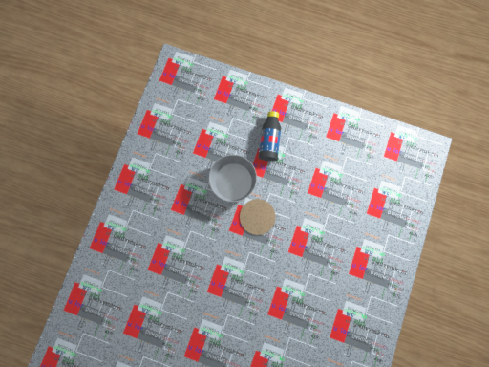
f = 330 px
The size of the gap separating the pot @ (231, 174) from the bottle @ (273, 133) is 3.2 cm.
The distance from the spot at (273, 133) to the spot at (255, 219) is 22.6 cm.
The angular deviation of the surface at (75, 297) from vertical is 90°.
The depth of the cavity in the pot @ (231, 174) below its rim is 5.8 cm.
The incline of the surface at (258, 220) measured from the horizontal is 0°.
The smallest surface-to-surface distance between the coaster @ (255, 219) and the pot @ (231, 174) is 1.5 cm.
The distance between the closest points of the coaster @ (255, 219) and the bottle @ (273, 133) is 10.5 cm.
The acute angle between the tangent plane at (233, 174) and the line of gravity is 90°.
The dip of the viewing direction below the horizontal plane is 81°.
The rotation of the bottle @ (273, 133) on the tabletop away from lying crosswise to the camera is 83°.
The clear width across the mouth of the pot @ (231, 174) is 11.5 cm.
